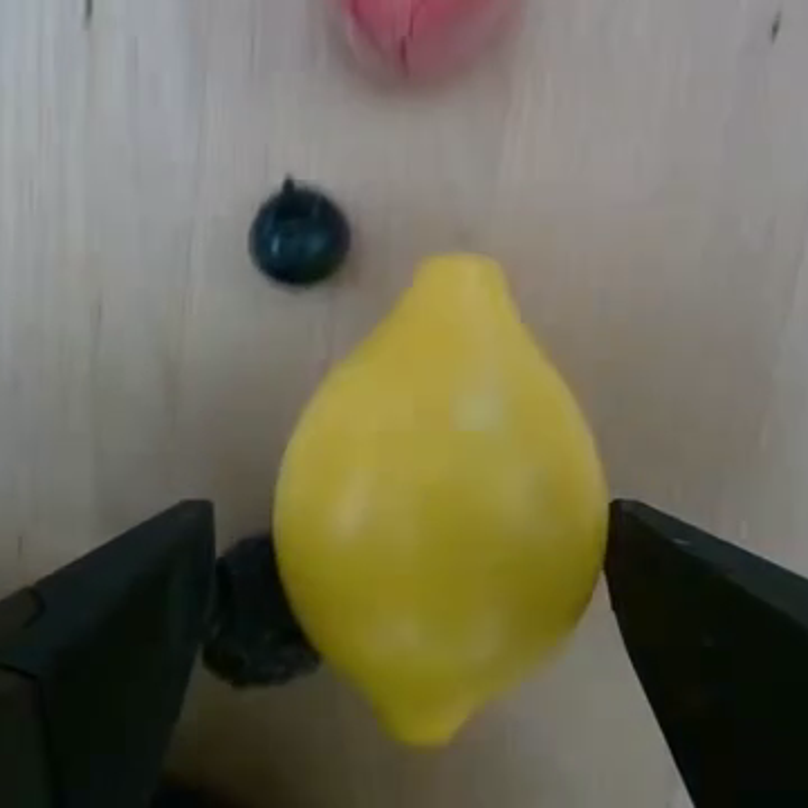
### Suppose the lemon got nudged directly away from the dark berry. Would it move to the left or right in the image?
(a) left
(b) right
b

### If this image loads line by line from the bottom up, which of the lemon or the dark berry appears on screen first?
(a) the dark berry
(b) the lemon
b

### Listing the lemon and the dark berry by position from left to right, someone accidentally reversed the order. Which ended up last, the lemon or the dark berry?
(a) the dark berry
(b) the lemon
a

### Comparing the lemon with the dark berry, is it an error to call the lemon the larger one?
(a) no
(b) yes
a

